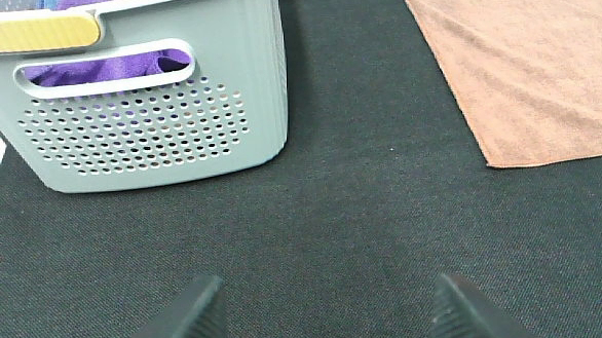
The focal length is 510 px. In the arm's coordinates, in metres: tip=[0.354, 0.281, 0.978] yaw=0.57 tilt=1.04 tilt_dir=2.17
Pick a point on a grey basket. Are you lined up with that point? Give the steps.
Grey basket: at (155, 129)
Spot straight below the gripper: below the picture
Offset right in the picture: about -0.141 m
Offset up in the picture: about 0.233 m
Picture right, in the arm's axes = (cos(yaw), sin(yaw)) = (cos(0.57), sin(0.57)) = (0.842, 0.540)
Picture up, in the arm's axes = (-sin(yaw), cos(yaw)) = (-0.540, 0.842)
Move = offset right * picture right + offset up * picture up = -0.141 * (0.842, 0.540) + 0.233 * (-0.540, 0.842) = (-0.245, 0.120) m
New position = tip + move = (0.354, 0.281) + (-0.245, 0.120) = (0.109, 0.401) m
Distance to move = sqrt((-0.245)^2 + 0.120^2) = 0.273 m
Lined up (within 0.02 m)? 0.273 >= 0.02, so no
